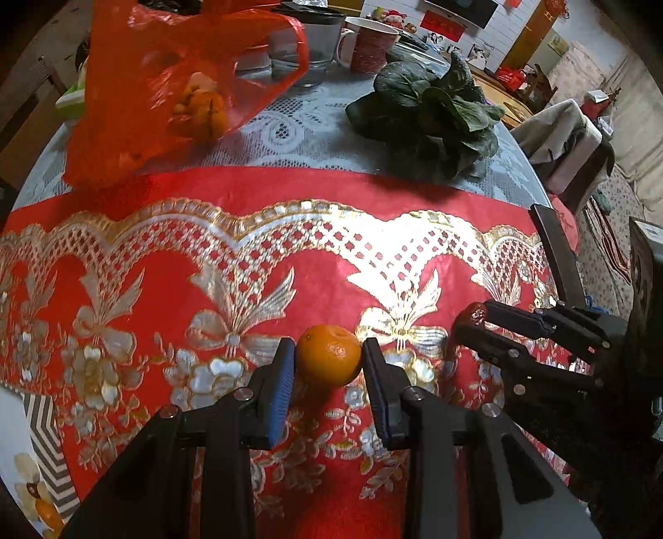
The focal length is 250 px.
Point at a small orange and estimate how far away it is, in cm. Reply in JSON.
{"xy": [330, 361], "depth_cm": 10.6}
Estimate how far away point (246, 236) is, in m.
0.17
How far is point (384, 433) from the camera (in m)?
0.07
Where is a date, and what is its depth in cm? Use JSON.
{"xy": [477, 313], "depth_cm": 16.1}
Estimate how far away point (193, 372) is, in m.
0.13
